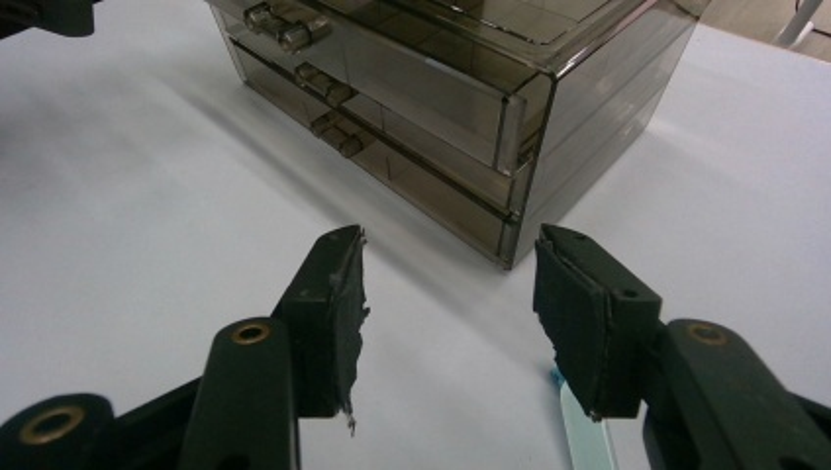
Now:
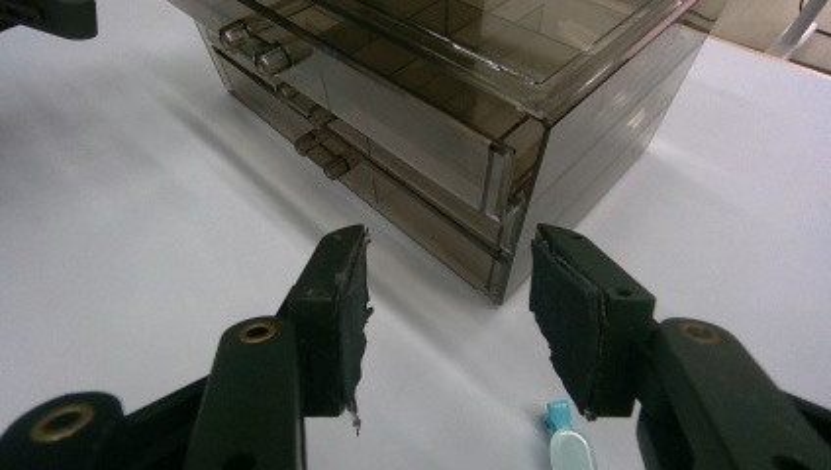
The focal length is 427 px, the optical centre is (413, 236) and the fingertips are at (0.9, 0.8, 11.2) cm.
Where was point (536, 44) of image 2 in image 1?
[541, 18]
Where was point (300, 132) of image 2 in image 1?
[316, 114]
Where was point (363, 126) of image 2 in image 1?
[381, 98]
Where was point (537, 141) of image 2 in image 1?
[545, 99]
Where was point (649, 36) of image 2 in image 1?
[640, 9]
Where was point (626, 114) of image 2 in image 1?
[625, 85]
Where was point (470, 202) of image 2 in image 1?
[483, 159]
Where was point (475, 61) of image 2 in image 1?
[489, 30]
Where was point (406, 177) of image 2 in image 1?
[420, 150]
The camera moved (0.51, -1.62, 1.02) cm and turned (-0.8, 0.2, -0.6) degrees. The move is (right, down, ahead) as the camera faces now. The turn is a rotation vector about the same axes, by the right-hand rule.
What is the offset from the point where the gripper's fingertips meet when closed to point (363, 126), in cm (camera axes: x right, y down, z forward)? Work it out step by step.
Match in image 1: (381, 98)
Lens distortion: small
With the camera's turn undone = (381, 98) rotated by (0.8, -0.2, 0.6) degrees = (381, 91)
Disparity in y = 91 - 126 = -35 px
Pixels from centre = 91 - 236 = -145 px
Depth = (focal length * move down - pixels from centre * move ahead) / disparity = (427 * (-1.62) - (-145) * 1.02) / (-35) = (-691.74 - (-147.9)) / (-35) = -543.84 / (-35) = 15.5 cm
Right of the camera = (x - centre x) * depth / focal length = (363 - 413) * 15.5 / 427 = -1.8 cm
Down from the camera = (y - centre y) * depth / focal length = (126 - 236) * 15.5 / 427 = -4.0 cm
Offset = (right, down, depth) - fingertips = (-1.8, -4.0, 15.5) - (0.9, 0.8, 11.2) = (-2.7, -4.8, 4.3) cm
Between the fingers? no
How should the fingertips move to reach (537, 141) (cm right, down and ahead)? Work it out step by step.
Match in image 1: (545, 99)
Lens distortion: small
With the camera's turn undone = (545, 99) rotated by (0.8, -0.2, 0.6) degrees = (545, 94)
Disparity in y = 94 - 141 = -47 px
Pixels from centre = 94 - 236 = -142 px
Depth = (focal length * move down - pixels from centre * move ahead) / disparity = (427 * (-1.62) - (-142) * 1.02) / (-47) = (-691.74 - (-144.84)) / (-47) = -546.9 / (-47) = 11.6 cm
Right of the camera = (x - centre x) * depth / focal length = (537 - 413) * 11.6 / 427 = 3.4 cm
Down from the camera = (y - centre y) * depth / focal length = (141 - 236) * 11.6 / 427 = -2.6 cm
Offset = (right, down, depth) - fingertips = (3.4, -2.6, 11.6) - (0.9, 0.8, 11.2) = (2.5, -3.4, 0.4) cm
Between the fingers? no
